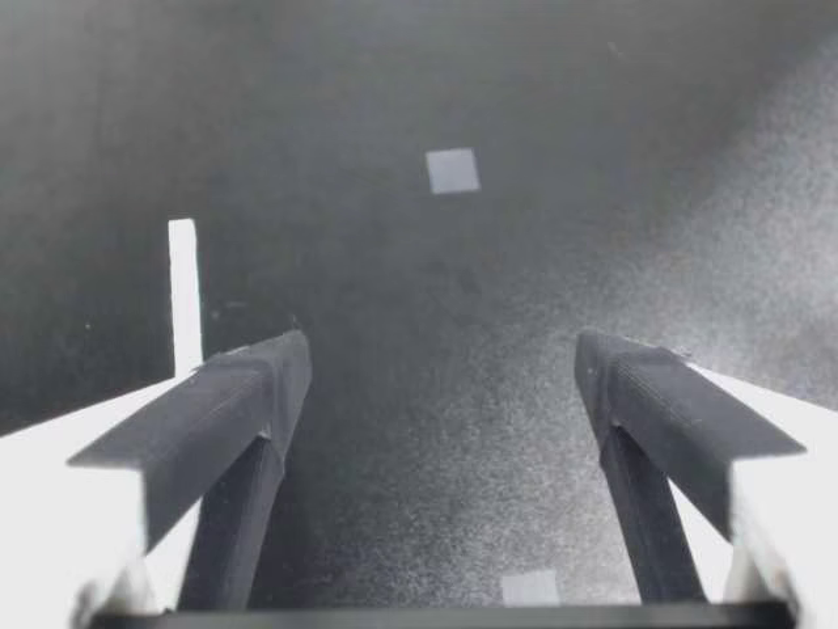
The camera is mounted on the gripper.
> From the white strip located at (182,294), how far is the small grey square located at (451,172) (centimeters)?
Roughly 11.1 cm in a straight line.
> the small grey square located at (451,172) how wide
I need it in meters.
Best guess: 0.020 m.
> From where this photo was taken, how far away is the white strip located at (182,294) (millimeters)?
Close to 302 mm.
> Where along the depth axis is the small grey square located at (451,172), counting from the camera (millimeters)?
Roughly 326 mm from the viewpoint.
